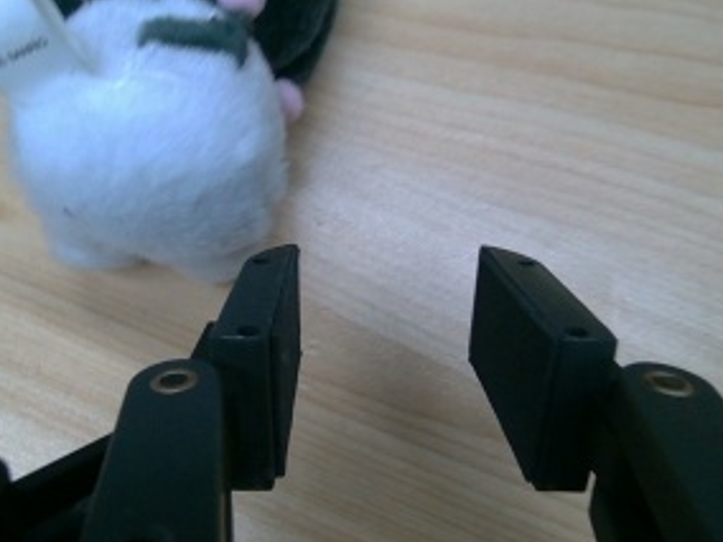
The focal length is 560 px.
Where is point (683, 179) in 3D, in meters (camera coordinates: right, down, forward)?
(0.086, -0.024, 0.150)

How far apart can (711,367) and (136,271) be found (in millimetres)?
141

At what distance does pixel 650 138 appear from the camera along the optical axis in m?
0.15

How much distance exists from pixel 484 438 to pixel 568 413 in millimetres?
53

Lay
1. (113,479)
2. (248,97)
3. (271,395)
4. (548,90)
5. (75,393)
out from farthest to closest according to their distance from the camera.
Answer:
(548,90) > (75,393) > (248,97) > (271,395) > (113,479)

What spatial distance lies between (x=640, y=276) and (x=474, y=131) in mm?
56

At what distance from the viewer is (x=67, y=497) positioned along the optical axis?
6.2 centimetres

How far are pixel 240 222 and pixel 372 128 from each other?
5.9 cm

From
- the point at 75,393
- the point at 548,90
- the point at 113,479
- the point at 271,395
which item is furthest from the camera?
the point at 548,90

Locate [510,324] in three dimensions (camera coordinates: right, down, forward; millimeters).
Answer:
(23, 8, 86)

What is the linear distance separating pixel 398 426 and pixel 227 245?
0.06m

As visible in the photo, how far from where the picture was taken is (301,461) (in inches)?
4.81

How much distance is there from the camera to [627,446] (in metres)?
0.07

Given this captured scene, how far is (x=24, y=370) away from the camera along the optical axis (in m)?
0.12

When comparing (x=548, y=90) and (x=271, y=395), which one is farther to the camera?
(x=548, y=90)

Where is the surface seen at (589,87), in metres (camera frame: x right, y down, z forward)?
(0.064, -0.052, 0.157)

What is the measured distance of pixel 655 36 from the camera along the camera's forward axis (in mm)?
164

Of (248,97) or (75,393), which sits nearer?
(248,97)

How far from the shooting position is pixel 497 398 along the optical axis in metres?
0.09

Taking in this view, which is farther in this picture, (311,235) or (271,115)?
(311,235)

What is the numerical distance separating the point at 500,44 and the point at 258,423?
133 mm

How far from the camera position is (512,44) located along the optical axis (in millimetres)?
161

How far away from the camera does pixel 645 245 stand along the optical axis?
0.14 m
